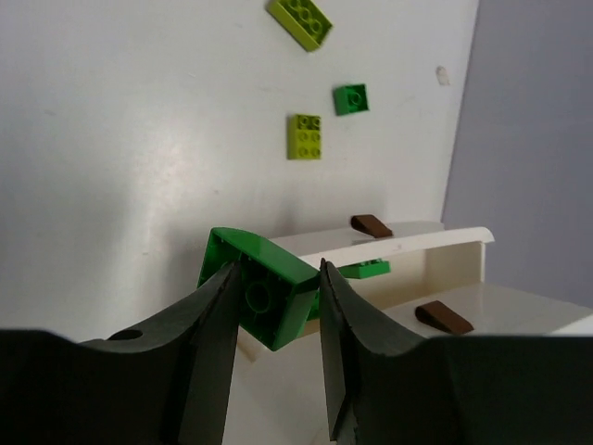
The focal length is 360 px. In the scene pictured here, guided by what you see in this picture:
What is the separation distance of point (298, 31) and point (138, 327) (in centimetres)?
37.6

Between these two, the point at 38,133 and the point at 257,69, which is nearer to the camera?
the point at 38,133

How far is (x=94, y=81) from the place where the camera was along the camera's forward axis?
302 millimetres

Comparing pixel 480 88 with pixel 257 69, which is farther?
pixel 480 88

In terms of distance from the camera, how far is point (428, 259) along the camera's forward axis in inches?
15.72

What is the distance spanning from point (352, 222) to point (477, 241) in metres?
0.130

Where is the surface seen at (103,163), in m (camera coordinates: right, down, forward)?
(-0.168, -0.056, 0.312)

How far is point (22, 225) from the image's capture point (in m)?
0.288

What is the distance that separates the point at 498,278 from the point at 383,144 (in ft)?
0.757

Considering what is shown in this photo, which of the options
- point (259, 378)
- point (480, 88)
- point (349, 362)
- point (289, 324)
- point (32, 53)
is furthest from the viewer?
point (480, 88)

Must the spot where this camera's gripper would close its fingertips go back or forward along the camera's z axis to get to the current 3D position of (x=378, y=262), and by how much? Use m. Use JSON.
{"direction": "forward", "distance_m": 0.139}

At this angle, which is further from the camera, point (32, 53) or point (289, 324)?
point (32, 53)

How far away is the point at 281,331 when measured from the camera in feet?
0.453

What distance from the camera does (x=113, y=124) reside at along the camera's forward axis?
0.313 metres

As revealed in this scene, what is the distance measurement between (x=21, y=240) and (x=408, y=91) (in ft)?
1.511

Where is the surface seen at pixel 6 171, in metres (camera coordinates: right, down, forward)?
(-0.226, -0.044, 0.279)

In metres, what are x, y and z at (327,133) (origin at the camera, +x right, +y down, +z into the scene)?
(0.036, -0.110, 0.426)

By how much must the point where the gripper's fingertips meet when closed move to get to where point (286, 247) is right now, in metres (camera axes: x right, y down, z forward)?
(-0.001, -0.001, 0.127)

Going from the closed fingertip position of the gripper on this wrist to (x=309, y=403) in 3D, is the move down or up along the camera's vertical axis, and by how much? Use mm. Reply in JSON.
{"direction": "down", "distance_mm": 76}

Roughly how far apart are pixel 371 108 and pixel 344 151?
0.224 feet

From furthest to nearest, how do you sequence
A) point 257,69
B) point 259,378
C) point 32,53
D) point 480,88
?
1. point 480,88
2. point 257,69
3. point 32,53
4. point 259,378

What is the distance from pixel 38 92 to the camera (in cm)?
28.4

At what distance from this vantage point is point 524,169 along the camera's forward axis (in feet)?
1.495

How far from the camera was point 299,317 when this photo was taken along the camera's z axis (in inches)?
5.85

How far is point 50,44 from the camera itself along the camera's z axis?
285 millimetres

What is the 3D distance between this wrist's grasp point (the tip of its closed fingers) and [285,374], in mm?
99

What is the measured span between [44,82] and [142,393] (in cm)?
32.3
